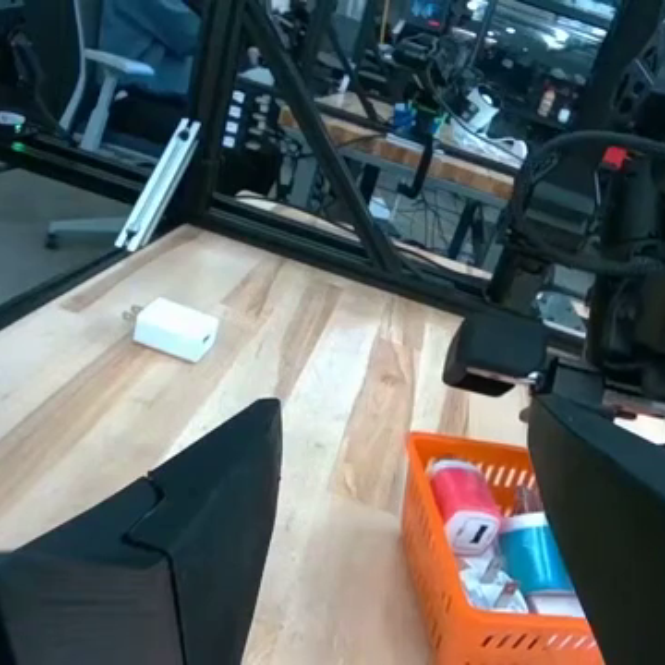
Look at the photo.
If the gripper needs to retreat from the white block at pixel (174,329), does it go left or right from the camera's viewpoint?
right
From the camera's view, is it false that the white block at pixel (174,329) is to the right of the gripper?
yes
